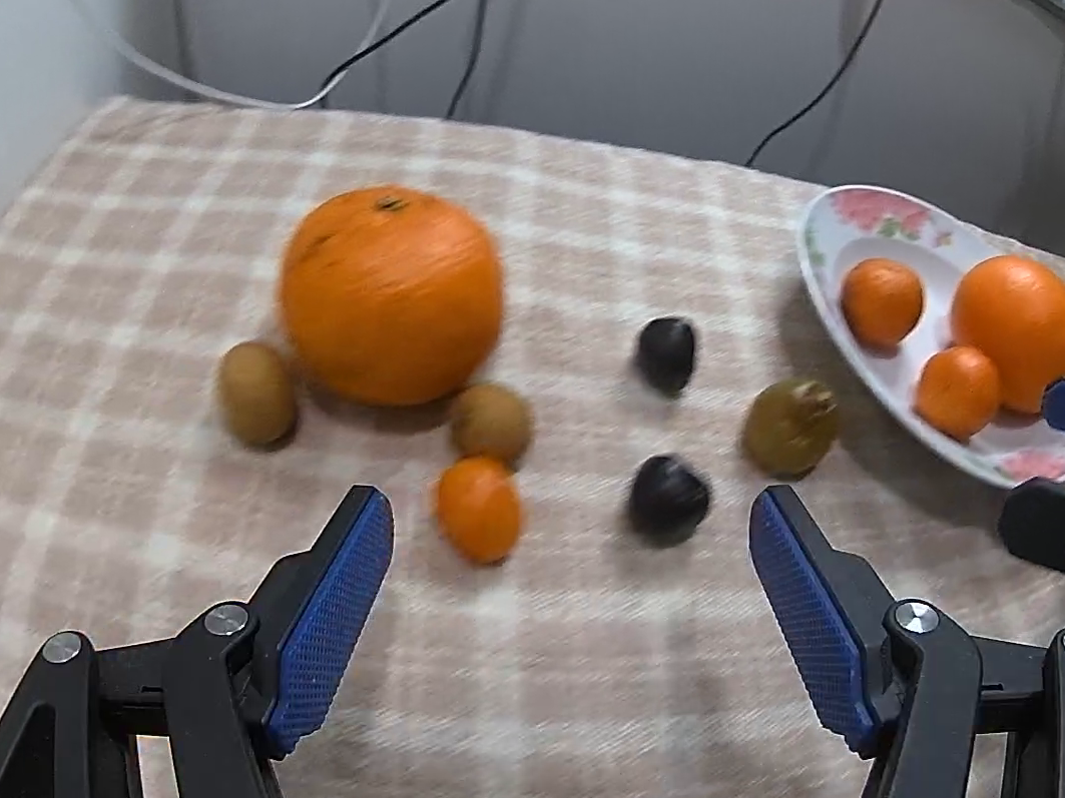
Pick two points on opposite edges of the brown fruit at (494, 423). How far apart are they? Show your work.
Real size ≈ 2.5 cm
Opposite edges: (451, 411), (532, 434)
Size in pixels = √((532 − 451)² + (434 − 411)²) = 84 px
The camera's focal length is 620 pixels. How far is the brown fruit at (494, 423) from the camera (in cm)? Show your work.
Distance = focal length × real size ÷ size in pixels = 620 × 2.5 ÷ 84 = 18.5 cm
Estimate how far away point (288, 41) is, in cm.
39.5
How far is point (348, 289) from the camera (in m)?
0.159
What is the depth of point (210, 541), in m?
0.147
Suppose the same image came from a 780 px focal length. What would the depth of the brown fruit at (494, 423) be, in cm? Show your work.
Distance = focal length × real size ÷ size in pixels = 780 × 2.5 ÷ 84 = 23.2 cm
